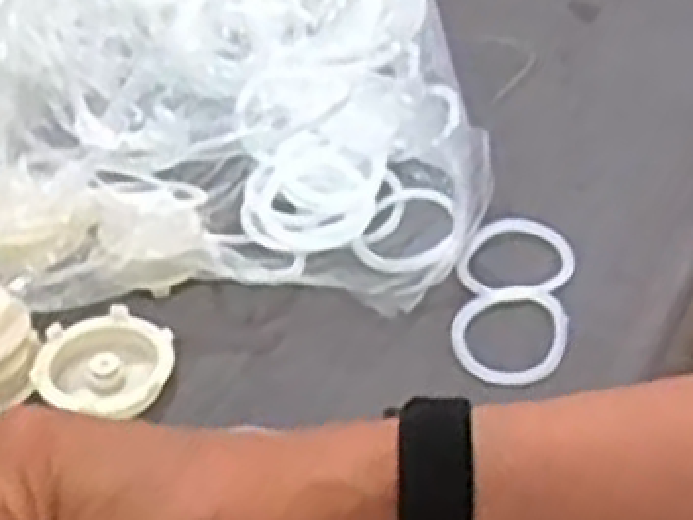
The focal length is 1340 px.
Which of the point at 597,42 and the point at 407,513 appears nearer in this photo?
the point at 407,513

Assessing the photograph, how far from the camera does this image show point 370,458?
394mm

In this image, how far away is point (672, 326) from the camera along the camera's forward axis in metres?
0.655

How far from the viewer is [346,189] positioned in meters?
0.701

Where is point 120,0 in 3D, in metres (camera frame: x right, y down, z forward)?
(-0.129, -0.150, 0.792)

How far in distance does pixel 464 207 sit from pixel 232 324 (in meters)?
0.127

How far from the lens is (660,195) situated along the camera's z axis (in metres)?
0.738

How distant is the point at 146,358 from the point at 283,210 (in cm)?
11.3

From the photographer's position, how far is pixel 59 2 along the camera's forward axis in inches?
31.21

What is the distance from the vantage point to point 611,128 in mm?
791

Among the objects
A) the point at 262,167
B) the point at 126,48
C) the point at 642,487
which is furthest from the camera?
the point at 126,48

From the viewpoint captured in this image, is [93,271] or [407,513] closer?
[407,513]

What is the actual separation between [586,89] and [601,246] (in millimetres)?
159

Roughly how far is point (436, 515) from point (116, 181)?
37.6cm

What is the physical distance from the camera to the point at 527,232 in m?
0.693

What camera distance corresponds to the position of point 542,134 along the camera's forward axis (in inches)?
30.51

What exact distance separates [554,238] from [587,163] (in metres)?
0.088

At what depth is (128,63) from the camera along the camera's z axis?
803 mm

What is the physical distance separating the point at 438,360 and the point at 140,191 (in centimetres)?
19.5

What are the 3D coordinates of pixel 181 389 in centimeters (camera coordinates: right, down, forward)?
(-7.3, 5.8, 62.7)

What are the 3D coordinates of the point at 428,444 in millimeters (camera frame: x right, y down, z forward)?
(26, 56, 413)

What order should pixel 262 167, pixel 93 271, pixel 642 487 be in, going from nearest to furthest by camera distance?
pixel 642 487 < pixel 93 271 < pixel 262 167
